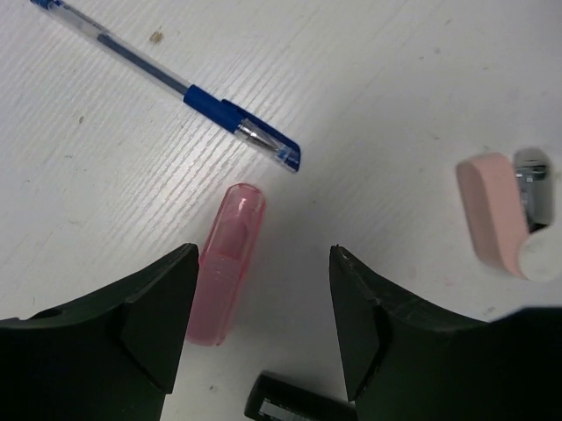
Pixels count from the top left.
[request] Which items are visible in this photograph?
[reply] A capped pen, a pink rod-shaped object, a pink item with a metallic part, a dark cylindrical object and two black gripper fingers are visible on or above a pale surface.
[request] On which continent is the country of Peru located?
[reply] South America.
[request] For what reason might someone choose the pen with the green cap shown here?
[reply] The pen's cap is blue, not green.
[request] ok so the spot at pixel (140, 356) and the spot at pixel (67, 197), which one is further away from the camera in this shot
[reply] the spot at pixel (67, 197)
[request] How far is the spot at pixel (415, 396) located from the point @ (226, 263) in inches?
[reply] 5.0 in
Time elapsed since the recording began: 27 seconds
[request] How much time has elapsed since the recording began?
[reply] A total of 27 seconds has elapsed since the recording began.
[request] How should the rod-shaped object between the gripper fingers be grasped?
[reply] Gently, across its narrow sides.
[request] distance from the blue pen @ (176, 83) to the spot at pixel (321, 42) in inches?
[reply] 3.0 in
